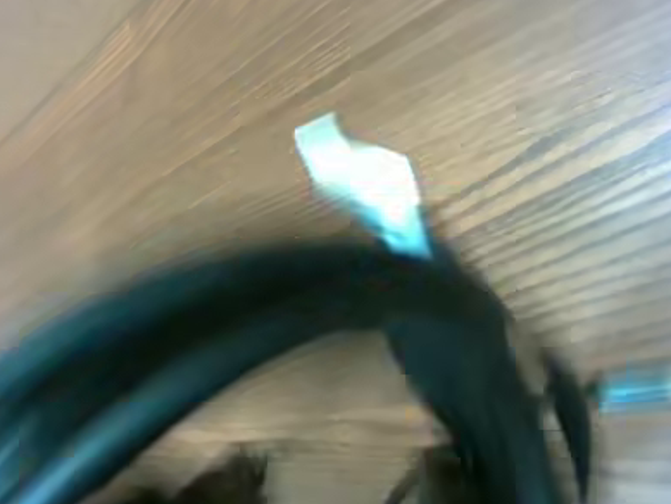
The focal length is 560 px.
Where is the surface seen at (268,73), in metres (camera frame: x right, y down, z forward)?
(-0.047, -0.126, 0.399)

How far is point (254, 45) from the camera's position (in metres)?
0.409

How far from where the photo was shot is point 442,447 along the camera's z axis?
29.9 cm

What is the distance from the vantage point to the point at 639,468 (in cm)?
23.9

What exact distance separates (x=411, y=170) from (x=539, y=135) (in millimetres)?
74

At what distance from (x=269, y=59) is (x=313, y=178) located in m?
0.097

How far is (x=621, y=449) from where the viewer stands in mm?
244

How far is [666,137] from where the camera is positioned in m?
0.235

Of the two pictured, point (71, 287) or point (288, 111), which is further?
point (71, 287)

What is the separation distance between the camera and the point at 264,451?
0.395m

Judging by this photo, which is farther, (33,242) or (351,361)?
(33,242)

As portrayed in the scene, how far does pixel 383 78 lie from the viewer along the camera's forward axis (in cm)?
33.3

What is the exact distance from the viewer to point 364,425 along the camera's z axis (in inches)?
13.27

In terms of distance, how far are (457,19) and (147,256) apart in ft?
1.078

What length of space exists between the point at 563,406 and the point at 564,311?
0.148 ft

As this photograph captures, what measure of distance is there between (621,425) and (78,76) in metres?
0.588

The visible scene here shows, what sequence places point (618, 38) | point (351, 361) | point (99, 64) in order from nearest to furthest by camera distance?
point (618, 38) → point (351, 361) → point (99, 64)

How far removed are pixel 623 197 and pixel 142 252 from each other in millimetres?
396

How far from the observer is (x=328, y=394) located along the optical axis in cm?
35.6

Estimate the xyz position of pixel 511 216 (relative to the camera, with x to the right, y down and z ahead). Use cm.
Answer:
(8.8, -1.8, 28.0)

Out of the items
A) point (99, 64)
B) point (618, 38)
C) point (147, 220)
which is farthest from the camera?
point (99, 64)

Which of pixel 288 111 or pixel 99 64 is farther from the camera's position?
pixel 99 64

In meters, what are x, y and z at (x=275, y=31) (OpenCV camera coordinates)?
(-0.042, -0.153, 0.396)
